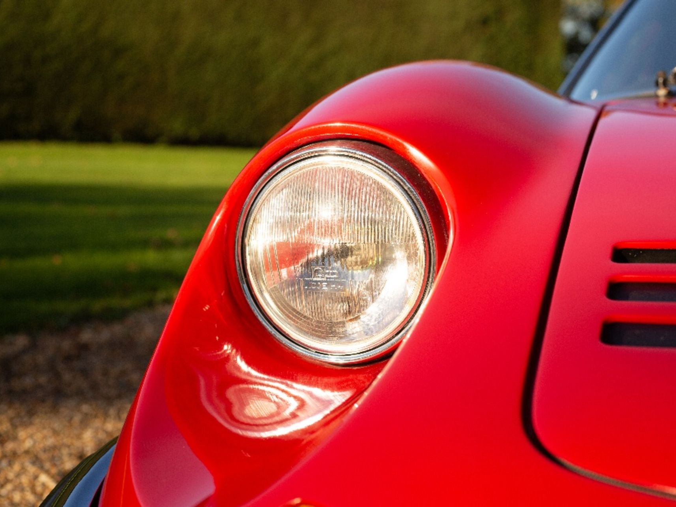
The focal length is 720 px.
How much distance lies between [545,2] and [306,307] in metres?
14.8

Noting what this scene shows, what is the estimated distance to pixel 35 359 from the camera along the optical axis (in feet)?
10.1

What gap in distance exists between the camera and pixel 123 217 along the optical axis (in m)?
6.09

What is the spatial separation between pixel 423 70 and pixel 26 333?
283cm

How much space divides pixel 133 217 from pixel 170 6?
289 inches

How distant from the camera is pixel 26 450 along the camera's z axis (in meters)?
2.32

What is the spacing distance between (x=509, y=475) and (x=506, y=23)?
1445cm

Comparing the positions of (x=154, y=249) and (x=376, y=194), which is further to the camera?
(x=154, y=249)

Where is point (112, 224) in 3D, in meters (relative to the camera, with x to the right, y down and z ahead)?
(-1.79, -0.23, 5.73)

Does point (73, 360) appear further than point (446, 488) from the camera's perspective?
Yes

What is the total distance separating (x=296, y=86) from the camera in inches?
529

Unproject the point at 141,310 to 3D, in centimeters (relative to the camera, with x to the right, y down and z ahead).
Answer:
(-106, 31, 387)

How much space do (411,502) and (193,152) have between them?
12.2 metres

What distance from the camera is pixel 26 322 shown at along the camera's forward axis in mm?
3442

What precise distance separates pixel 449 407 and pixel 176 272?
13.1ft

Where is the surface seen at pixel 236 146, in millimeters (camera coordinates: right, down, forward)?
(-1906, -2015, 13571)

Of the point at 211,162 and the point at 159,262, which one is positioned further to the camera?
the point at 211,162

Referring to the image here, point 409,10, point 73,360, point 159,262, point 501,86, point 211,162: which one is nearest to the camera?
point 501,86

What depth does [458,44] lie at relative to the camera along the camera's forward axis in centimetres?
1392

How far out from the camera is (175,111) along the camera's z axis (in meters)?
12.7

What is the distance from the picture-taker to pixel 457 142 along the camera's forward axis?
0.92 meters

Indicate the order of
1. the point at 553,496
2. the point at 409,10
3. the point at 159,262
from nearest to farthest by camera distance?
1. the point at 553,496
2. the point at 159,262
3. the point at 409,10

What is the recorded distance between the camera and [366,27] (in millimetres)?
13568
